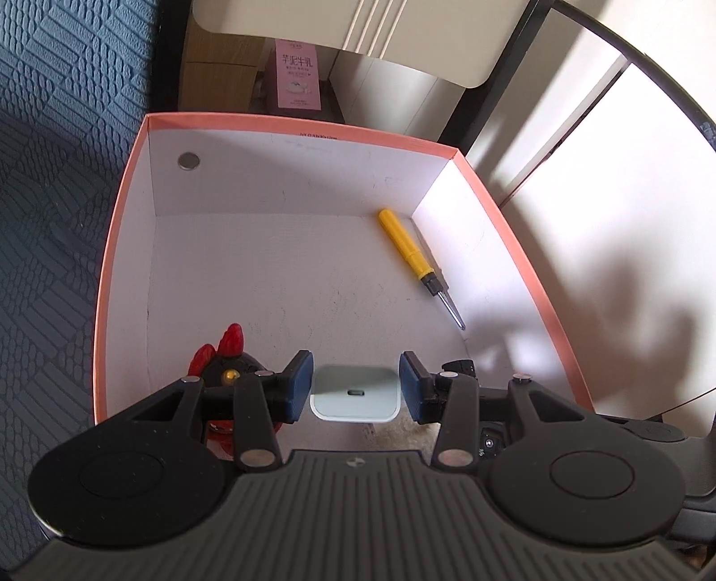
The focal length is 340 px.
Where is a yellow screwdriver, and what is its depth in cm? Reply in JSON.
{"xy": [389, 221], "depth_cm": 38.0}
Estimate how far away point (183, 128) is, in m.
0.224
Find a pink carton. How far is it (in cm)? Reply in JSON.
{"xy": [291, 69], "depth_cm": 98.3}
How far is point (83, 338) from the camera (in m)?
0.208
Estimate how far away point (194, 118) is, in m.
0.222
